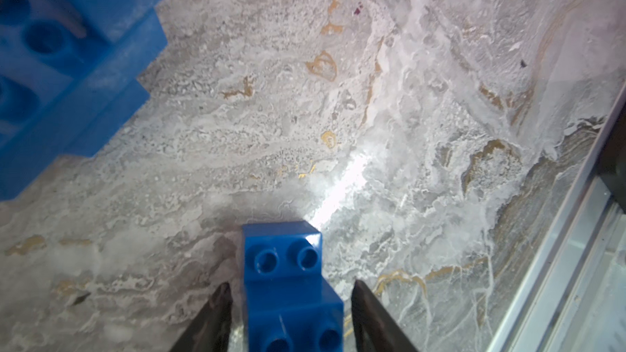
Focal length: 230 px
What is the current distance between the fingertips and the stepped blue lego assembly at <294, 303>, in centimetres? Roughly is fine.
Approx. 2 centimetres.

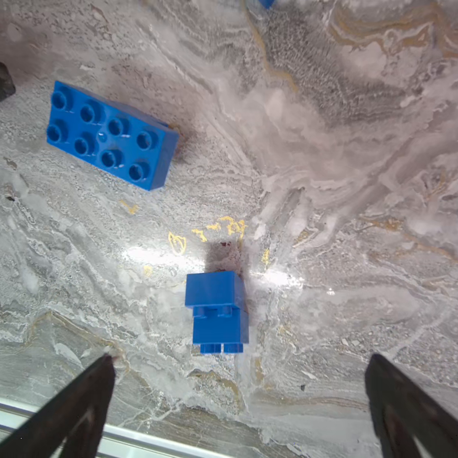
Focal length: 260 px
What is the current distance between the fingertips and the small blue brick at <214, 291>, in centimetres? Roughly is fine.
Approx. 7 centimetres.

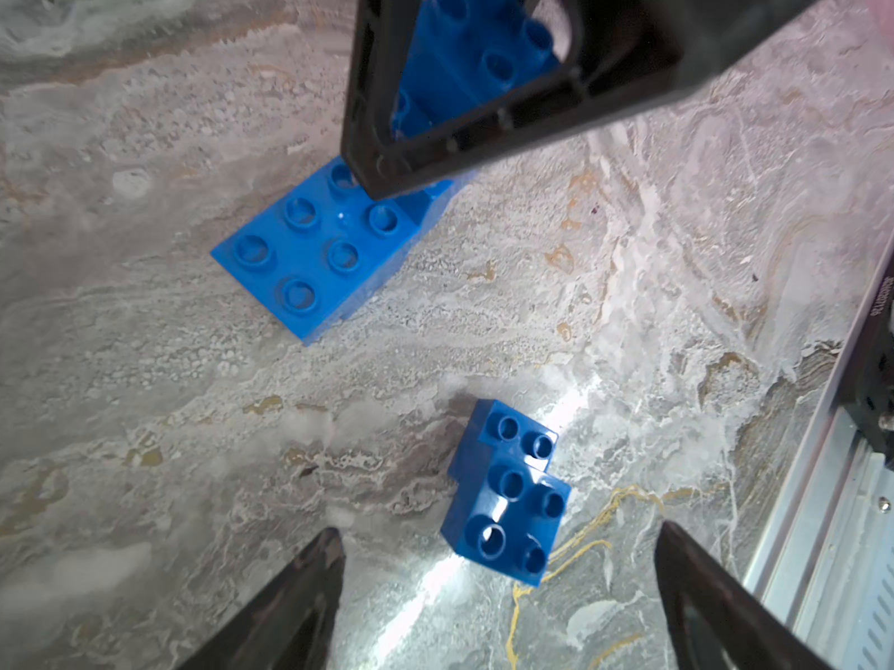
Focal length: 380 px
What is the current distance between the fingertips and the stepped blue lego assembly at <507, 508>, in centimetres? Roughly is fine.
Approx. 3 centimetres.

